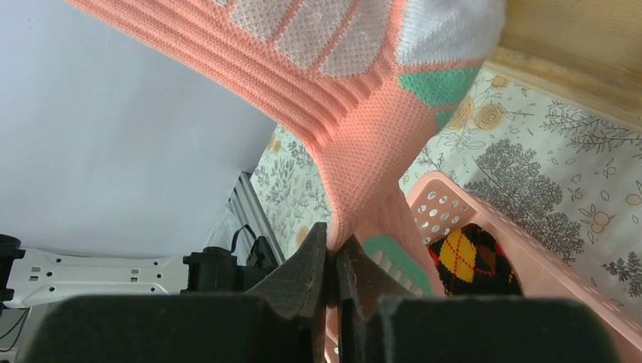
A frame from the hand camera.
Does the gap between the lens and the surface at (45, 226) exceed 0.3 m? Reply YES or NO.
YES
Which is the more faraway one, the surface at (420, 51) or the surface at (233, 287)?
The surface at (233, 287)
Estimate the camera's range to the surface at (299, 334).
0.045 m
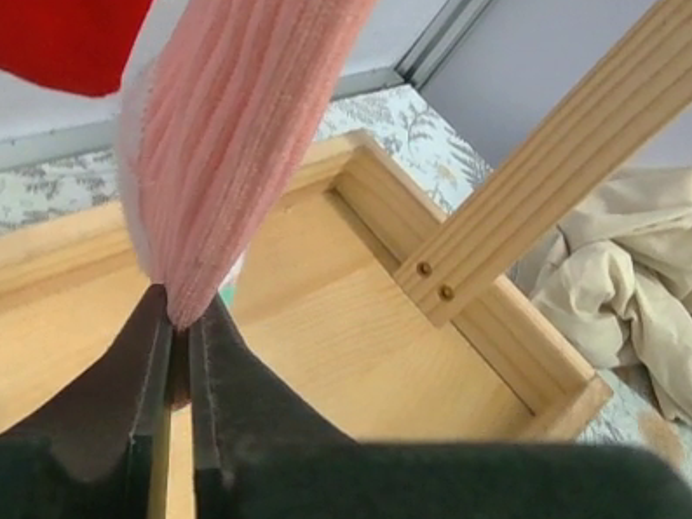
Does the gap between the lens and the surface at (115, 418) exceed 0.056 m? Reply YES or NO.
YES
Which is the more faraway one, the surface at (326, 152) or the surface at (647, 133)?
The surface at (326, 152)
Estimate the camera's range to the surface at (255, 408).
0.086 m
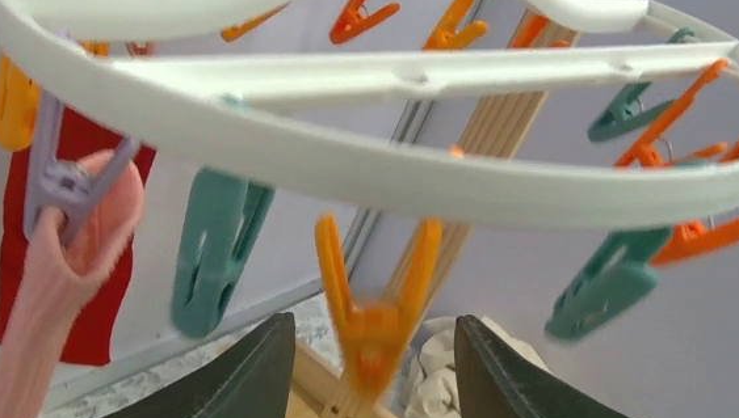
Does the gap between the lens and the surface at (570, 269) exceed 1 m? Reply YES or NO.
NO
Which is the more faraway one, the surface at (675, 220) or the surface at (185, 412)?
The surface at (675, 220)
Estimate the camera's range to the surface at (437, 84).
0.192 m
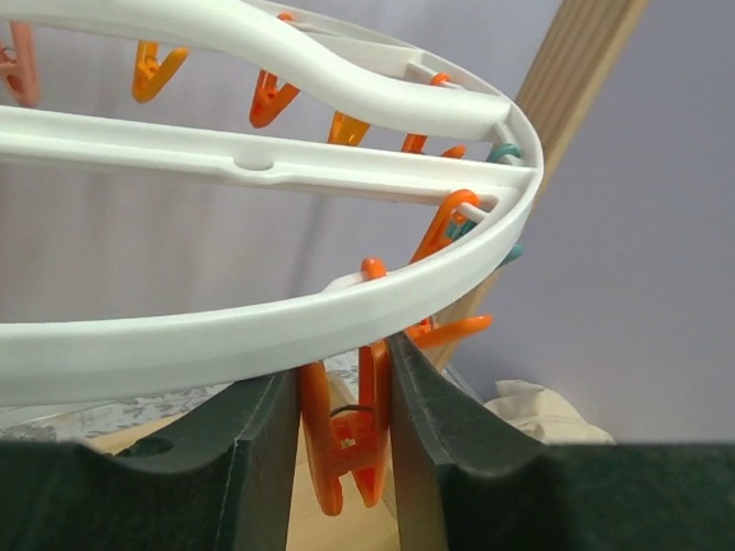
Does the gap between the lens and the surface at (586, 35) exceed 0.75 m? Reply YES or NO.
NO
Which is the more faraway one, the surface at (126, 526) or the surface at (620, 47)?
The surface at (620, 47)
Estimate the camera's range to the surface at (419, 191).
0.156 m
